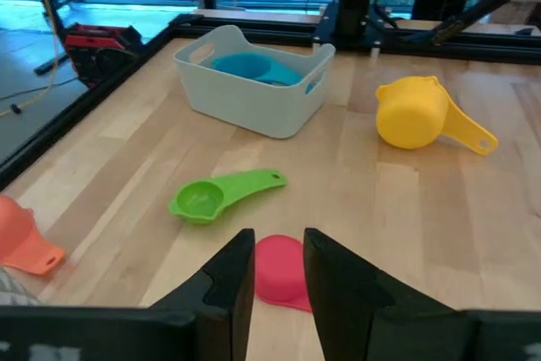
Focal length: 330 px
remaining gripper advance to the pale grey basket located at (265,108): 31.2 cm
